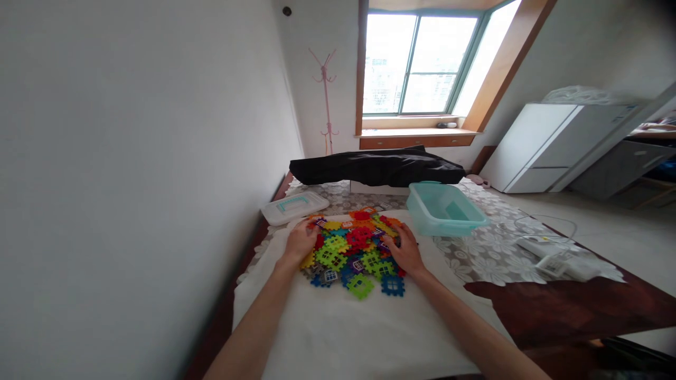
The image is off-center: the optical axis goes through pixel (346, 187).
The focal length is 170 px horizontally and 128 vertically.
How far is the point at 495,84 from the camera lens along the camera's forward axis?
1770 mm

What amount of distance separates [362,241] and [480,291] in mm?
309

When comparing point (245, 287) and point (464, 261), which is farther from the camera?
point (464, 261)

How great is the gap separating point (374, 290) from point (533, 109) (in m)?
2.637

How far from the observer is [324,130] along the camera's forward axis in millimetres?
1646

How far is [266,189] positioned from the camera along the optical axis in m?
0.790

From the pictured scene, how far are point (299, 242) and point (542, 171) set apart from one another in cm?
293.9

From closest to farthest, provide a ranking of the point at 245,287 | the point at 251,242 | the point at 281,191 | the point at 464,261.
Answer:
1. the point at 245,287
2. the point at 464,261
3. the point at 251,242
4. the point at 281,191

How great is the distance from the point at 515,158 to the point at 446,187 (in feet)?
7.149

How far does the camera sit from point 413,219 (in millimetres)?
608

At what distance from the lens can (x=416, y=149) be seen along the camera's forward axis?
0.778 m

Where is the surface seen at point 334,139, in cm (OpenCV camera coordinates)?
(-12.0, -66.0, 173.4)

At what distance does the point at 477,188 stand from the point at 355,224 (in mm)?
715

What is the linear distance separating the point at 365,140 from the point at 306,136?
0.685m

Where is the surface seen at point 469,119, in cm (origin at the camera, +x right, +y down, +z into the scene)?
(160.0, -116.0, 217.2)

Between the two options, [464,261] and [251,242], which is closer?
[464,261]

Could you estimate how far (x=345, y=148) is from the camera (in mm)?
1847

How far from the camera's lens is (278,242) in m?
0.513

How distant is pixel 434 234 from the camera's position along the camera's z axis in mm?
543

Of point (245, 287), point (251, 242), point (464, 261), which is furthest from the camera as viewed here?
point (251, 242)

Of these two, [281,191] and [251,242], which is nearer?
[251,242]

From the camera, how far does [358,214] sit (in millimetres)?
610

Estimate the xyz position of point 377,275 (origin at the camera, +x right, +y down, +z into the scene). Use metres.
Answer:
(0.077, 0.294, 0.417)
